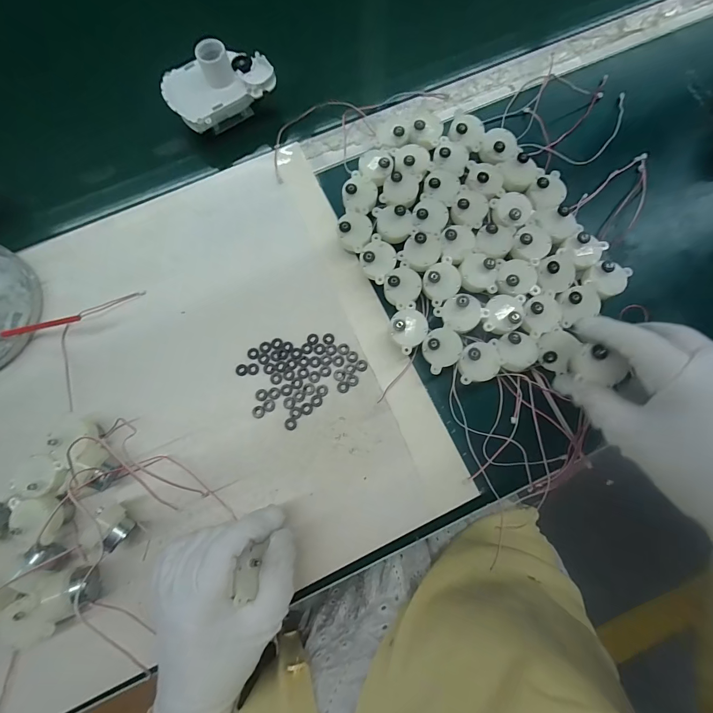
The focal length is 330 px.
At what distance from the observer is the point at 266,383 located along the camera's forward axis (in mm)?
296

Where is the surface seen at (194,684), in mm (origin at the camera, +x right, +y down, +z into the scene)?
(-103, 210, 213)

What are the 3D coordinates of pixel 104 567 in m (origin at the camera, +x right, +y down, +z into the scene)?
(-0.203, 0.169, 0.267)

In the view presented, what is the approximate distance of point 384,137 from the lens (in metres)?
0.316

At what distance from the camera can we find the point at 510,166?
30.9cm

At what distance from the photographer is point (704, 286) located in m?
0.315

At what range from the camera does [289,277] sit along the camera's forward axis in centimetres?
31.7

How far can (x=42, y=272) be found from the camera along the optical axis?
31.8cm

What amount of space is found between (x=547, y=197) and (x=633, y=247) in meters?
0.103

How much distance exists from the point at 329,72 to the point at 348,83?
0.049 metres

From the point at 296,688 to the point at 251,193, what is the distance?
1.306 feet

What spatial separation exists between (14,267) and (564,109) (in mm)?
569

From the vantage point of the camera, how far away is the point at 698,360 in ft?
0.600

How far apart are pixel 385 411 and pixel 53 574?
27.7 centimetres

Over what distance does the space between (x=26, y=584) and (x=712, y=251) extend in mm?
644

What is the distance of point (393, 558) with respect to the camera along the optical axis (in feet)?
0.964

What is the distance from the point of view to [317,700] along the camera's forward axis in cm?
20.1

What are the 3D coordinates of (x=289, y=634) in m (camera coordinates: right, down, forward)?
(-0.057, 0.238, 0.285)

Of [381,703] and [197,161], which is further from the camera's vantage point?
[197,161]

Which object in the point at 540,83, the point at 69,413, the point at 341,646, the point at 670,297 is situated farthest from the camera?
the point at 540,83

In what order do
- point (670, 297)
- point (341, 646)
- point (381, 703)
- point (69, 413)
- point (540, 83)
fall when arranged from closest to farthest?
point (381, 703) < point (341, 646) < point (69, 413) < point (670, 297) < point (540, 83)

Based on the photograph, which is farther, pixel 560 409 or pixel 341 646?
pixel 560 409

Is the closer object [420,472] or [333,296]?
[420,472]
